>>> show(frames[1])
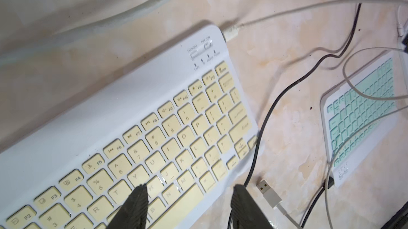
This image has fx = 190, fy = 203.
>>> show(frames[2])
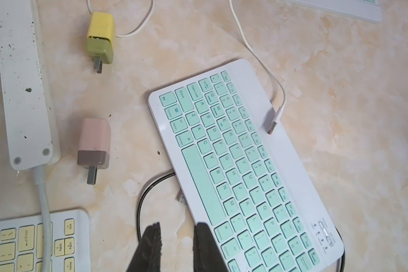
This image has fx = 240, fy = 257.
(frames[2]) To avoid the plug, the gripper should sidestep right.
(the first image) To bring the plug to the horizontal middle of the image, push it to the left.
